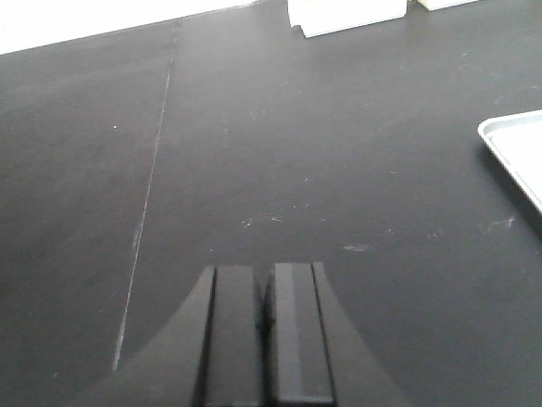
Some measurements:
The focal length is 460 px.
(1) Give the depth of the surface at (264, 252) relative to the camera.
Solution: 30.1 centimeters
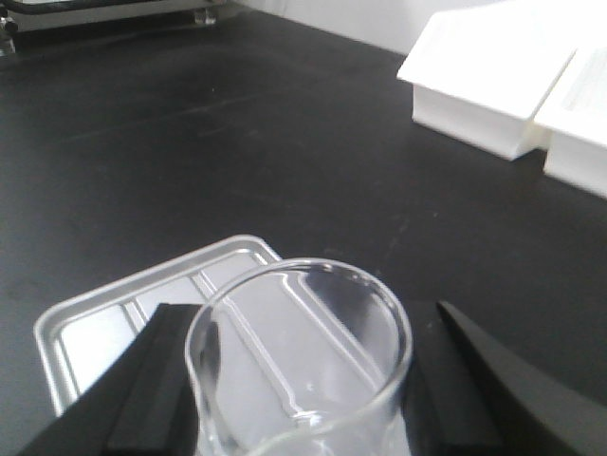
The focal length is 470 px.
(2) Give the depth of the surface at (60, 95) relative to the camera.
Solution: 60.4 centimeters
